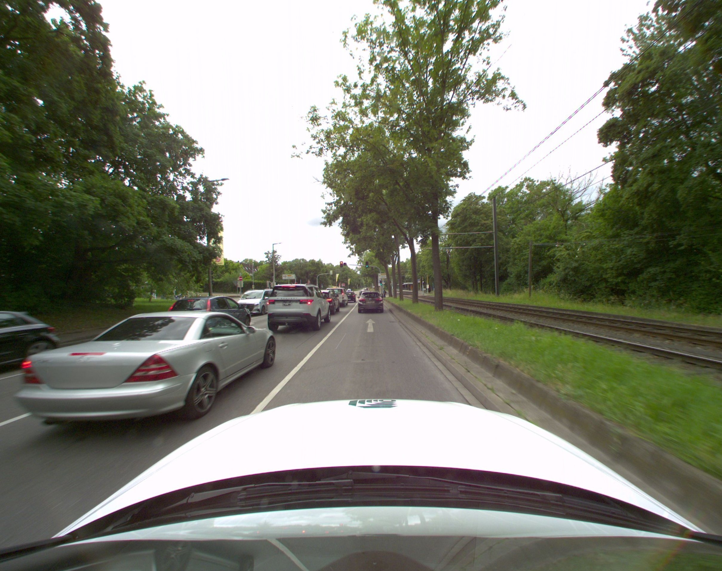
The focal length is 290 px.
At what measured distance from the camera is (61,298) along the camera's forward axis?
57.0 feet

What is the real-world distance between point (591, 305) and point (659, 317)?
18.3 ft

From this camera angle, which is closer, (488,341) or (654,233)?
(488,341)

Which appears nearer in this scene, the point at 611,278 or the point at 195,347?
the point at 195,347

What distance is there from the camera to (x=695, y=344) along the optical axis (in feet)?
23.2

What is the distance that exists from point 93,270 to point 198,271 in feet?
24.3

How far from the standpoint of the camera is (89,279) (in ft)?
68.6

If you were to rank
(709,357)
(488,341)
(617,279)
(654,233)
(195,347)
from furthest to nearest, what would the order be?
(617,279) → (654,233) → (709,357) → (488,341) → (195,347)

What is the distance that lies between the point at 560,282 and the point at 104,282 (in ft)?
119

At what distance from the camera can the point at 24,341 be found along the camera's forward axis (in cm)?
686

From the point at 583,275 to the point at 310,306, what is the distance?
20.6 meters

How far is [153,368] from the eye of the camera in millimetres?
3070

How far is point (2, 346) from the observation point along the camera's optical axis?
6.51 metres

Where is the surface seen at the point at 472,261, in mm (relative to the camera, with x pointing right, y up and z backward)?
(15105, 3205, -38952)

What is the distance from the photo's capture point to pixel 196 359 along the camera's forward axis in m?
3.62

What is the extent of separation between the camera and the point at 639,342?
7603mm

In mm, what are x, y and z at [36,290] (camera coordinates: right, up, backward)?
(-14642, -249, -13472)

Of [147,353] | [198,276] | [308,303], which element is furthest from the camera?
[198,276]

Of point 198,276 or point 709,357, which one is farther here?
point 198,276

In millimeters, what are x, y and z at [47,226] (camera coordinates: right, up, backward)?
(-10377, 1913, -9920)

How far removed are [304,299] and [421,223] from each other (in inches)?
242

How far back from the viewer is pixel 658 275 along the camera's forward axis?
1543 centimetres

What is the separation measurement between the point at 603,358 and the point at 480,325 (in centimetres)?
414
